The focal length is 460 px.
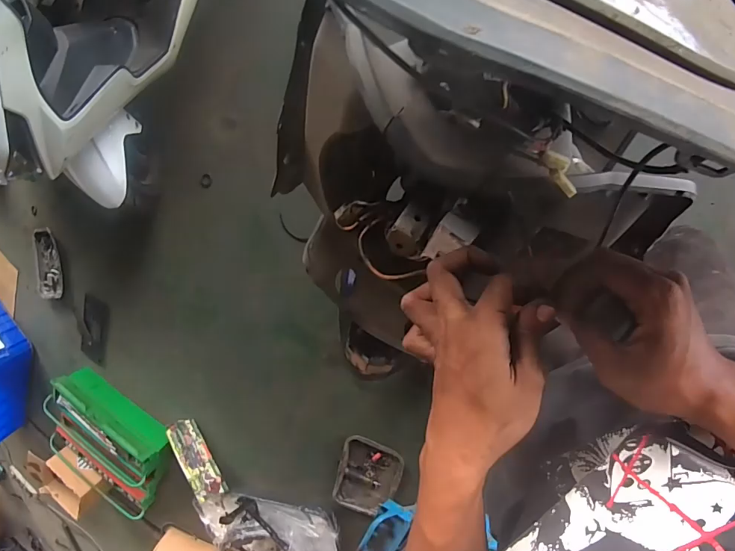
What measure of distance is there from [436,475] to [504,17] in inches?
10.70

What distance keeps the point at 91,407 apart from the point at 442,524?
1636 mm

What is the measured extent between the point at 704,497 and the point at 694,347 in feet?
0.300

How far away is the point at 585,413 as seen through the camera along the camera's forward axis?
37.3 cm

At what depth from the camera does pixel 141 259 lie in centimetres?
148.8

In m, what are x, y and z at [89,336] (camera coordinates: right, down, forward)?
(-1.142, 0.208, 1.625)

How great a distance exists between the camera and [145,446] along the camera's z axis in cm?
140.7

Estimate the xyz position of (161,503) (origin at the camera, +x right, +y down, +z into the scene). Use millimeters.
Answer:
(-900, 908, 1629)

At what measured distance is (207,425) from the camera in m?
1.482

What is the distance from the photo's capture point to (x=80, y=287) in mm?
1608

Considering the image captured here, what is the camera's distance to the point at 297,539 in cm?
133.2

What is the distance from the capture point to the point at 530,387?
0.886 feet

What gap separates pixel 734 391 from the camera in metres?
0.214

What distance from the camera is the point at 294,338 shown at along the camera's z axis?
138.0 centimetres

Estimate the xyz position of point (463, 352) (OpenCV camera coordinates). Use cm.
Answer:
(5.9, 4.8, 27.9)

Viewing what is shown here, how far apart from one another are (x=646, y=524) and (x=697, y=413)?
8.1 cm
